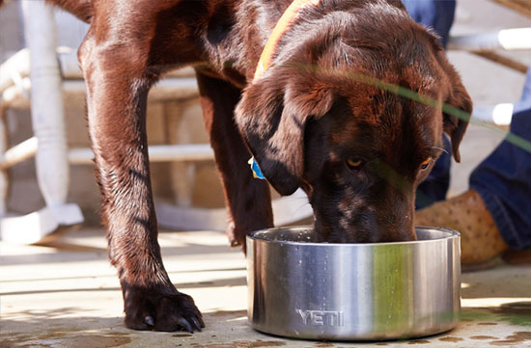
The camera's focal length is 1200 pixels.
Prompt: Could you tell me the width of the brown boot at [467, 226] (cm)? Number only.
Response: 11.8

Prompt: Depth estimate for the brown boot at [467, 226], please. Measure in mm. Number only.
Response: 1737

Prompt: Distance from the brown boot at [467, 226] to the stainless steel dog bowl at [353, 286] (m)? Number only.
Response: 0.571

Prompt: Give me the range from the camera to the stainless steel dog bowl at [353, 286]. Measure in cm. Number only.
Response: 120.5

